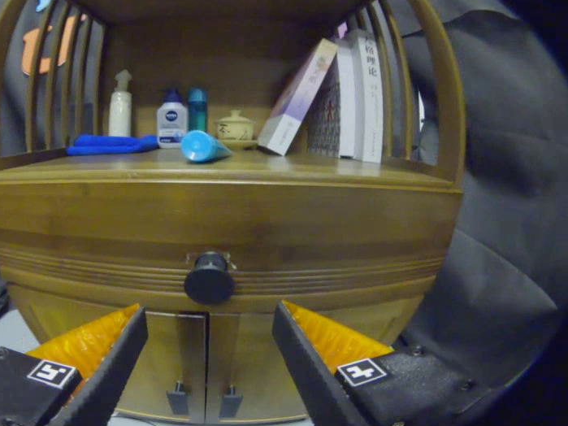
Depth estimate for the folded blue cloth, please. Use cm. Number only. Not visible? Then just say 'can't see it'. 33.4
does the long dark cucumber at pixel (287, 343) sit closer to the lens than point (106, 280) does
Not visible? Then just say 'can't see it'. can't see it
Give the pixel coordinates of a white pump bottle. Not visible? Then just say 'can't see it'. (120, 106)
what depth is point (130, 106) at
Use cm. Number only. 41.7
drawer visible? Yes
